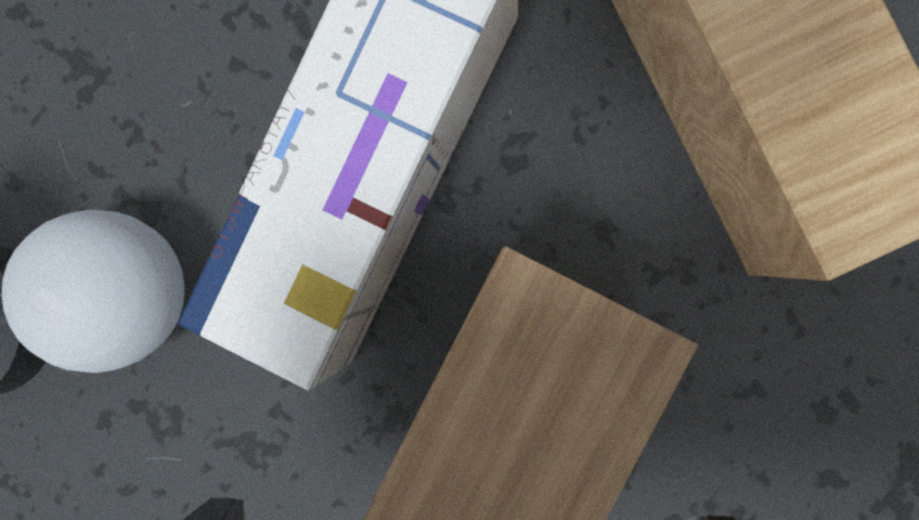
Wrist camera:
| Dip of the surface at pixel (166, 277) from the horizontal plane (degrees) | 80° |
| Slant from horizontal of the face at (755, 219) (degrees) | 90° |
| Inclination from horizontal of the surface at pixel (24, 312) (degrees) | 22° |
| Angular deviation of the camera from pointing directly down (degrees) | 5° |
